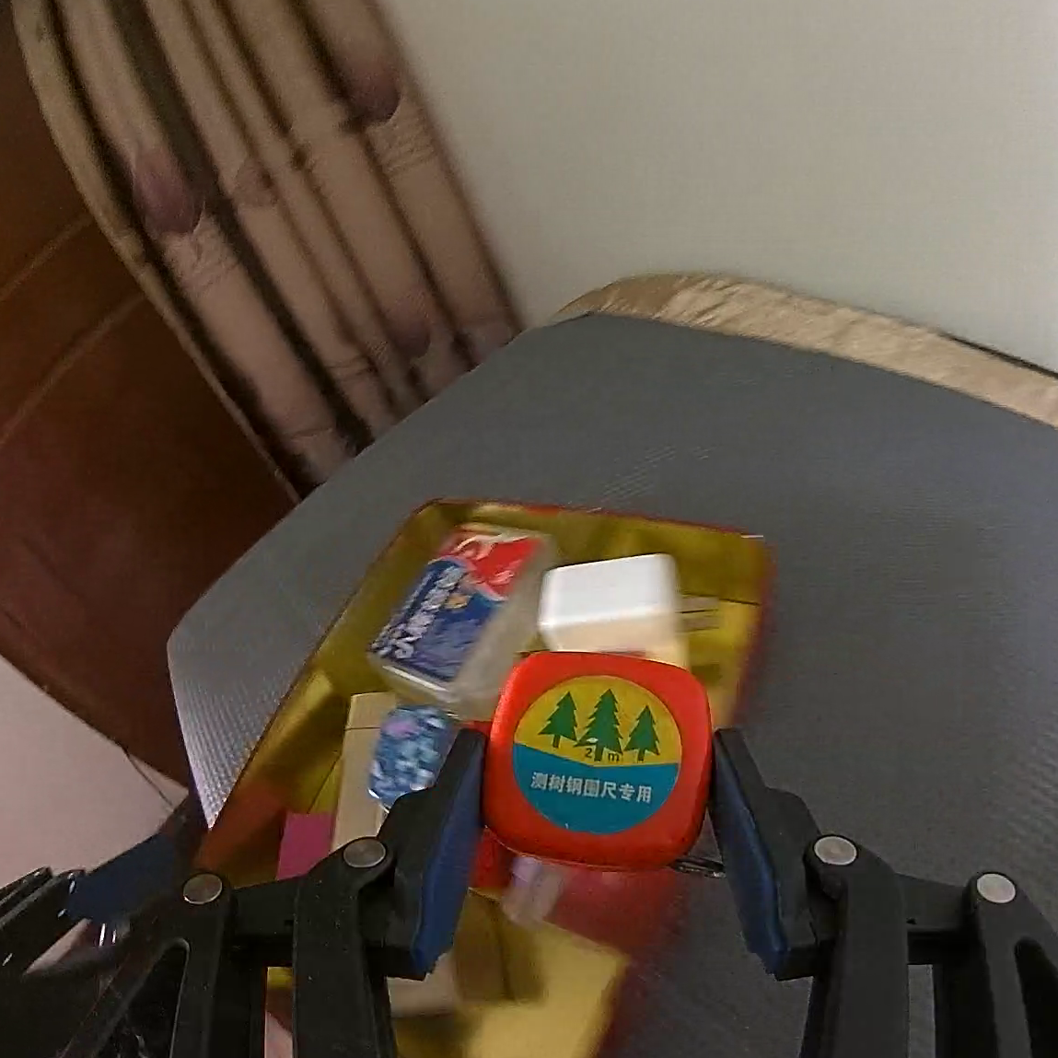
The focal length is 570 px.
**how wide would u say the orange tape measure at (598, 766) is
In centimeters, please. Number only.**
4.3

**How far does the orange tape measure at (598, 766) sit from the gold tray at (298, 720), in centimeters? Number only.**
19.5

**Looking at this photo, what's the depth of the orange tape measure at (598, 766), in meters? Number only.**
0.104

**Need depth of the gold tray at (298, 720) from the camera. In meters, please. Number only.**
0.236

